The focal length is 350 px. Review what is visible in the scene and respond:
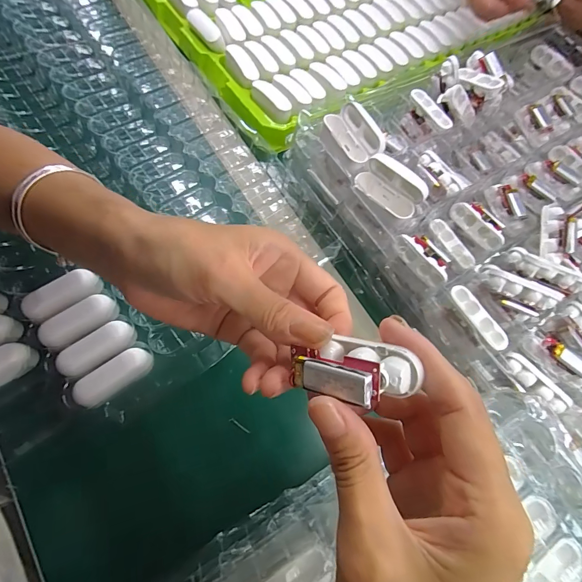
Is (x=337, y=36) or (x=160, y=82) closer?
(x=160, y=82)

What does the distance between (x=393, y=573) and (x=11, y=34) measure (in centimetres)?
66.1

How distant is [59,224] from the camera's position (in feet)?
0.684

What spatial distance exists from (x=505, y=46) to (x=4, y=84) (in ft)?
2.108

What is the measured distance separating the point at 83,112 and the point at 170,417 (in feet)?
1.190

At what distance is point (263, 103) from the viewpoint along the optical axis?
442 millimetres

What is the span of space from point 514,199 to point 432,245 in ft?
0.383

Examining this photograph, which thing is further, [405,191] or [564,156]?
[564,156]

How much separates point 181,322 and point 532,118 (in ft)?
1.598

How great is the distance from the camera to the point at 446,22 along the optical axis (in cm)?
55.5

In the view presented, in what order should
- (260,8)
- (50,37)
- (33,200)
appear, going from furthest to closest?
(260,8) → (50,37) → (33,200)

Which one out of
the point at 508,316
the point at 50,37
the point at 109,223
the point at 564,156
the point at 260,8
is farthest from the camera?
the point at 260,8

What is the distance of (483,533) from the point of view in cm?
11.3

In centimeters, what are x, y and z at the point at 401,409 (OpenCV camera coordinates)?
(5.4, 5.8, 16.9)

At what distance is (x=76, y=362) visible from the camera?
292 millimetres

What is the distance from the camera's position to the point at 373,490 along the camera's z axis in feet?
0.419

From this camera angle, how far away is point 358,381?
13.2 cm

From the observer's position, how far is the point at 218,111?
45.1cm

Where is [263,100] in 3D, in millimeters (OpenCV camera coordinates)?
(-35, -242, 441)

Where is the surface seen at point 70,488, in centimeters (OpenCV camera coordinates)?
(-17.7, 15.8, 27.9)

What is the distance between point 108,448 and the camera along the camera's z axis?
0.296 meters

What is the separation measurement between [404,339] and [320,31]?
53.8 centimetres

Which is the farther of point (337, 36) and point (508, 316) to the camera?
point (337, 36)
